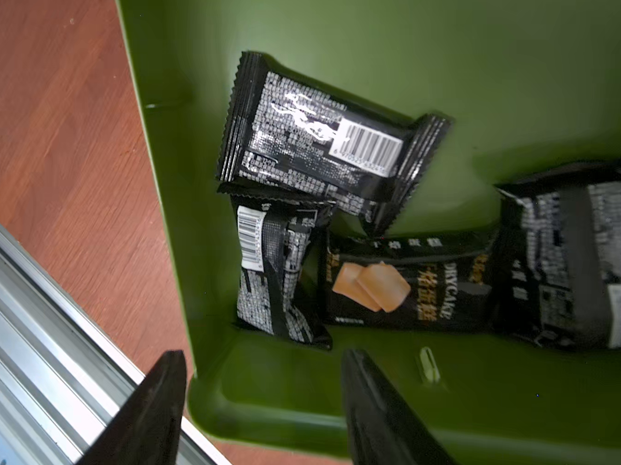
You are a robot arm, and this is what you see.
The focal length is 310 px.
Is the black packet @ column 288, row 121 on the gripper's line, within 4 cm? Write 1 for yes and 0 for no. 0
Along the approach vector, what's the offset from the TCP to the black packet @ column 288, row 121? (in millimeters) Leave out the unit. 67
